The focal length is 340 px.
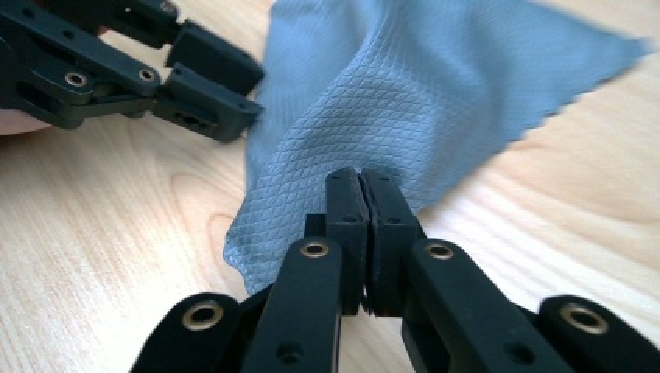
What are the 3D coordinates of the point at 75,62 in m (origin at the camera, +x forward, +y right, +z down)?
(0.108, -0.081, -0.040)

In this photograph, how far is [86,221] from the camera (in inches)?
5.53

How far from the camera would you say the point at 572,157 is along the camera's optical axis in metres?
0.15

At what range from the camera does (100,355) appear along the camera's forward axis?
114mm

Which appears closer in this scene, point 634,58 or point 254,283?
point 254,283

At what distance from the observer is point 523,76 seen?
172mm

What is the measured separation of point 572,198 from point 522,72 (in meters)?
0.07

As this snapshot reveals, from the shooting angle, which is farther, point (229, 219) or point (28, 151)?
point (28, 151)

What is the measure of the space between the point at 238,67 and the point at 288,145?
2.87 inches

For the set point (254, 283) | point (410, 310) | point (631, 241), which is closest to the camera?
point (410, 310)

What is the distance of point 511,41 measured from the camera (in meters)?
0.18

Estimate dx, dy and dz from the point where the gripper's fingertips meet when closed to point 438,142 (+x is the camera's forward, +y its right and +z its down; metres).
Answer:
(0.004, 0.029, -0.022)

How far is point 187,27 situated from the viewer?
146 mm

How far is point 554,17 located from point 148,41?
0.706 feet

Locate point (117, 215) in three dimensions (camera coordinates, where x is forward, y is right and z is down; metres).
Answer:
(0.142, -0.089, 0.012)

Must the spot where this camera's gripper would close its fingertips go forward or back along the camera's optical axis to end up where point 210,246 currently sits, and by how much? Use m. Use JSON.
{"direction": "forward", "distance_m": 0.021}

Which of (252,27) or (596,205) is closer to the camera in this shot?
(596,205)

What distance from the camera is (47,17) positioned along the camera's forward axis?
0.10 meters

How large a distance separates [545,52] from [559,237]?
108mm

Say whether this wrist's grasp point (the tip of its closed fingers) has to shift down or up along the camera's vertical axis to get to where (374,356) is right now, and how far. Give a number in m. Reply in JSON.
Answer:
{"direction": "down", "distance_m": 0.050}

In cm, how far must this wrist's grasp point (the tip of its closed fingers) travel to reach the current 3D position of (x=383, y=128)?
2.8

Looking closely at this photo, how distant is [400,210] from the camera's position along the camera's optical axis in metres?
0.08

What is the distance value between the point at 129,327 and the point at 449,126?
13.4cm

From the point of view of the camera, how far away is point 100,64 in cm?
10.8

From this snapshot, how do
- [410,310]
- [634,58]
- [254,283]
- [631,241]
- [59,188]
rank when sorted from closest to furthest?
1. [410,310]
2. [254,283]
3. [631,241]
4. [59,188]
5. [634,58]

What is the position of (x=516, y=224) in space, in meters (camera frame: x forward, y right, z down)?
(0.133, 0.074, 0.015)
